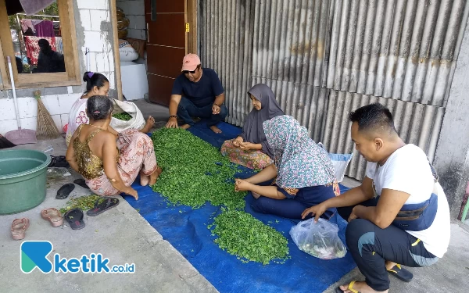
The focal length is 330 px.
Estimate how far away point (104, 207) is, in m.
2.996
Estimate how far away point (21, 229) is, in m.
2.592
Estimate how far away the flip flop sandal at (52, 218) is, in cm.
278.7
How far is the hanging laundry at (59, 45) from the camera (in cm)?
501.6
